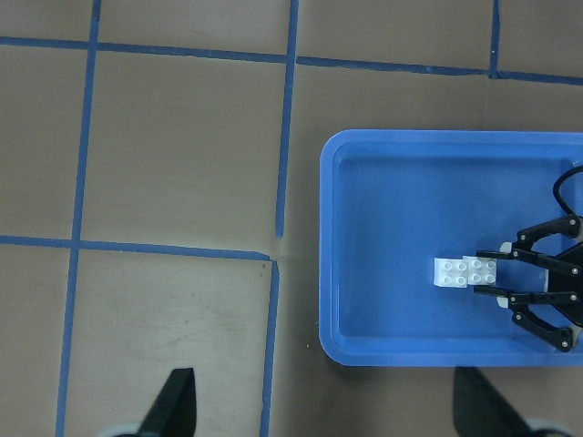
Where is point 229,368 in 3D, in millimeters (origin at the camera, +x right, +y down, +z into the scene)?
(-76, 175, 499)

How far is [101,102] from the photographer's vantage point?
1.672 ft

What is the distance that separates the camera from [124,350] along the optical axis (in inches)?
19.64

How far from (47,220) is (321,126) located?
346 mm

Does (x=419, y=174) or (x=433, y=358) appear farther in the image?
(x=419, y=174)

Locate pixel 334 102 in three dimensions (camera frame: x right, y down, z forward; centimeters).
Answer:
(4.9, -14.3, 51.1)

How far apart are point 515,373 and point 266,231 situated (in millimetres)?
340

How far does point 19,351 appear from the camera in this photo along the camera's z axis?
498 mm

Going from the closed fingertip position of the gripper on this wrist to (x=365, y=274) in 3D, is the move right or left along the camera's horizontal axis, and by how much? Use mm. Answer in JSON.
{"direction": "right", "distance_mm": 73}

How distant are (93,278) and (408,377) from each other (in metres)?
0.392

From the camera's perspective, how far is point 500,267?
50.4cm

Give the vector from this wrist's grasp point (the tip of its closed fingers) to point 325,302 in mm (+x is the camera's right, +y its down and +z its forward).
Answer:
(23, 34, 310)

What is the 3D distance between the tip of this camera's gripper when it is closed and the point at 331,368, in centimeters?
36.0

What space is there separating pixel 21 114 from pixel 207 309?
0.325 metres

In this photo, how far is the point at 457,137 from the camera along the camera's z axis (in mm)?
477

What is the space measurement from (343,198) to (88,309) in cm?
33.0

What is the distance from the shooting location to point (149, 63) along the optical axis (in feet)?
1.678

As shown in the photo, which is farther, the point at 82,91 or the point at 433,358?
the point at 82,91

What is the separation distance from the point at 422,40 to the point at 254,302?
14.84 inches

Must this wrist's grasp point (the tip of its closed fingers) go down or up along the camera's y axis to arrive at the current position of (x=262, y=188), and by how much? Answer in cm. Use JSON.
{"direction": "up", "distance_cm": 9.5}

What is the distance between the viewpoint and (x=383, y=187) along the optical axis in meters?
0.506

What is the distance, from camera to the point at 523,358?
473 mm

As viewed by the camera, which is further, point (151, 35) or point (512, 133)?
point (151, 35)

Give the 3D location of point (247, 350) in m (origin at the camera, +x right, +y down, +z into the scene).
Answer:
(-0.055, 0.155, 0.500)

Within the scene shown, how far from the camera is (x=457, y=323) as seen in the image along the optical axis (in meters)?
0.501
